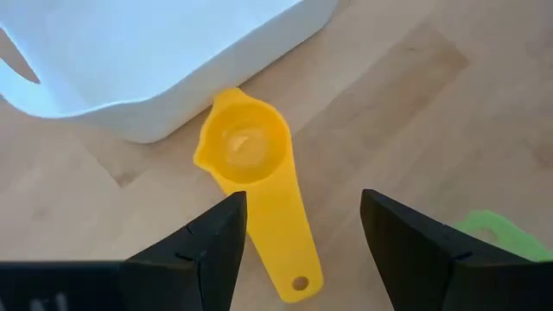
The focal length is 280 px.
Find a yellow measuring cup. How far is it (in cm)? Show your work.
Position in the image: (244, 154)
Opposite edges: (214, 101), (321, 269)
Apparent size = √((321 - 214)² + (269 - 101)²) = 199 px
Physical size ≈ 12.1 cm
Depth = focal length × physical size / apparent size = 280 × 12.1 / 199 = 17.0 cm
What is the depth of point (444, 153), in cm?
20.6
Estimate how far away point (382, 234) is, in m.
0.087
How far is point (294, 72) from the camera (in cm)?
20.7
